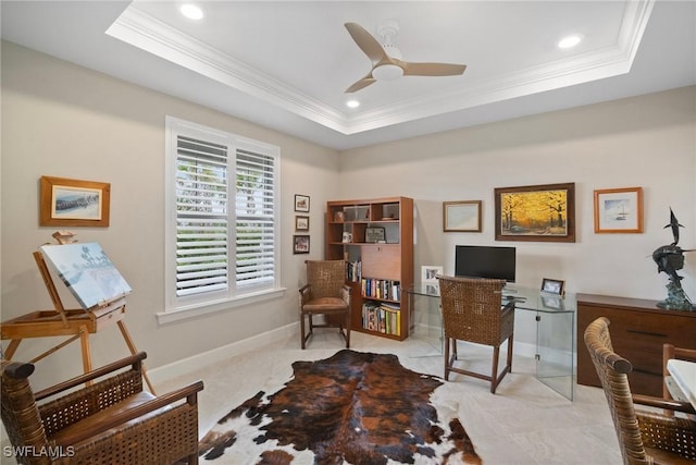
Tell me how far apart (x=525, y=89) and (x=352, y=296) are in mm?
3160

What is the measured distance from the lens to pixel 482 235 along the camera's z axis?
378 cm

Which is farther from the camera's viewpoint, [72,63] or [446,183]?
[446,183]

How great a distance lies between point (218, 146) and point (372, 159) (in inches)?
88.4

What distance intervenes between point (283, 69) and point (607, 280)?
3.78 m

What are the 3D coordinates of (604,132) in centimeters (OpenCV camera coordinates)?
(258, -101, 310)

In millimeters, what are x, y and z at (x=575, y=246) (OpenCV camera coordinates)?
(2383, 148, 3217)

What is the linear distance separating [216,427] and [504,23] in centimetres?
359

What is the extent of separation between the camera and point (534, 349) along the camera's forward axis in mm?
3420

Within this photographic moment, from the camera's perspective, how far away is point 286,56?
8.86 feet

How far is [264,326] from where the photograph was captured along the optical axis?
12.5 feet

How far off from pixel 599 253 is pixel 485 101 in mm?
1920

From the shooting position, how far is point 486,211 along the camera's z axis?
3.76 m

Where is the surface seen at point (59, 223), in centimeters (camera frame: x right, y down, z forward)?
(-217, -7, 232)

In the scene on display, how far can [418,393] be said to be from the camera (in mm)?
2629

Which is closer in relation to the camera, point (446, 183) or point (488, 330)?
point (488, 330)

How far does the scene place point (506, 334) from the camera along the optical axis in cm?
279

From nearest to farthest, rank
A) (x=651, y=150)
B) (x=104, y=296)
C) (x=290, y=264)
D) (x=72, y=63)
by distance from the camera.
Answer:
1. (x=104, y=296)
2. (x=72, y=63)
3. (x=651, y=150)
4. (x=290, y=264)

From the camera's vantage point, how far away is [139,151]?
9.03ft

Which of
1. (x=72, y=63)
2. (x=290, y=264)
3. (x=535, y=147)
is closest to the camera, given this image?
(x=72, y=63)

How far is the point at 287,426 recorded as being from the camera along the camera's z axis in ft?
7.15

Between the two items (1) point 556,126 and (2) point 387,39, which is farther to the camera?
(1) point 556,126

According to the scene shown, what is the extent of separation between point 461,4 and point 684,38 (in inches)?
61.8
